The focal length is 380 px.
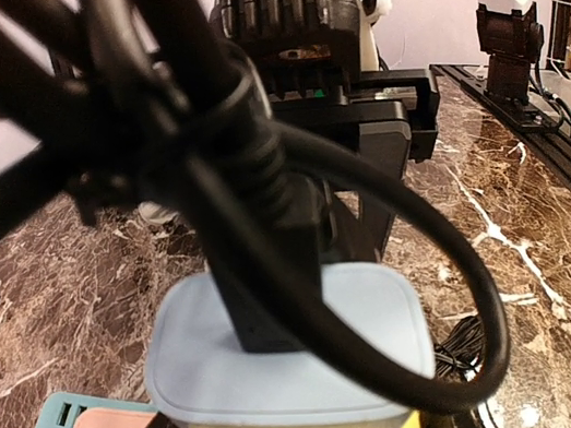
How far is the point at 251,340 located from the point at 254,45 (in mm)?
65

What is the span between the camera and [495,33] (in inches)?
15.55

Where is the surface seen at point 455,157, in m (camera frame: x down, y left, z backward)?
(-0.058, -0.175, -0.356)

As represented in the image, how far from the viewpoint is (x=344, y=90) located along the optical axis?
147 mm

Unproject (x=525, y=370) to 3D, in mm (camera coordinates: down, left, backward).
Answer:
(86, -133, -166)

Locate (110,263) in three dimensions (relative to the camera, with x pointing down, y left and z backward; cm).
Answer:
(4.0, 13.9, -27.5)

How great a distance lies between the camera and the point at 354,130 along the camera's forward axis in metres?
0.145

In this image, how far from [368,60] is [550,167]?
30.3 centimetres

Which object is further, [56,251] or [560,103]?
[560,103]

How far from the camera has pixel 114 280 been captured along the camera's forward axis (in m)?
0.259

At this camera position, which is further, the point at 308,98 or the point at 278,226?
the point at 308,98

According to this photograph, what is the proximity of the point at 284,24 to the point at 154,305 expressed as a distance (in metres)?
0.211

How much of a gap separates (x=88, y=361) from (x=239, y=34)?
0.694 ft

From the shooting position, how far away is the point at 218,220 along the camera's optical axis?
0.121ft

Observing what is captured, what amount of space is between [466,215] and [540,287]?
0.089m

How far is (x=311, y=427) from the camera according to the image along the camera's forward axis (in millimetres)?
45

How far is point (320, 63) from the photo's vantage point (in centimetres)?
9.6

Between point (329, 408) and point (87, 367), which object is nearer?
point (329, 408)

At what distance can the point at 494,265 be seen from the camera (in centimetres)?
23.2

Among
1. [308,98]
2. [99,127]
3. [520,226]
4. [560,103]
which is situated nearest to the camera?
[99,127]

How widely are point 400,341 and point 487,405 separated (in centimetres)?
15.8

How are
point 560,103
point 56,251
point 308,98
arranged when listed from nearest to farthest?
1. point 308,98
2. point 56,251
3. point 560,103

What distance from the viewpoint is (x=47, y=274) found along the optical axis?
270mm
